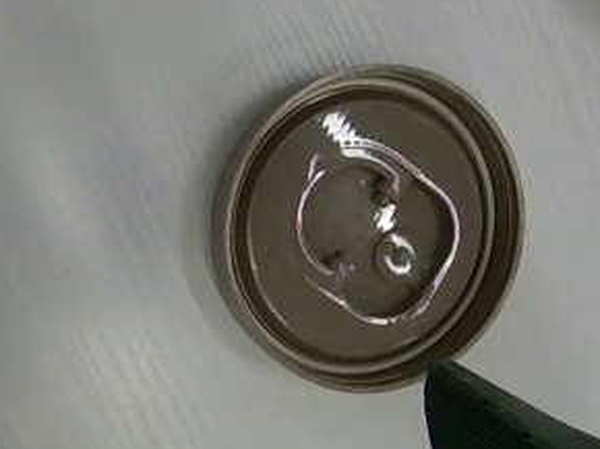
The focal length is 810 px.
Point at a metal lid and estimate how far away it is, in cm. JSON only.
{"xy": [369, 201], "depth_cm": 29.3}
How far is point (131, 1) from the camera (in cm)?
26.6
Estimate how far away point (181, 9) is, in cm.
27.1
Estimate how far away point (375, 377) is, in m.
0.301
